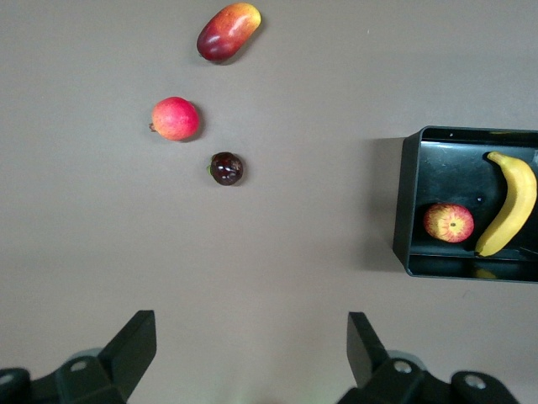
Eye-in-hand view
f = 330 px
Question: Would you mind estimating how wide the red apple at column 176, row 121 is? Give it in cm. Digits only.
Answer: 8.0

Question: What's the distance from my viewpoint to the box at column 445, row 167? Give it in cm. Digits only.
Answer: 60.1

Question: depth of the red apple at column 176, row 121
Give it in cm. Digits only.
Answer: 55.5

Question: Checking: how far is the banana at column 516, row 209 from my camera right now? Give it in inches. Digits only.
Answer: 22.3

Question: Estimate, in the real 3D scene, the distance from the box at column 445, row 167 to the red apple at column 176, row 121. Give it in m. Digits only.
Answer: 0.493

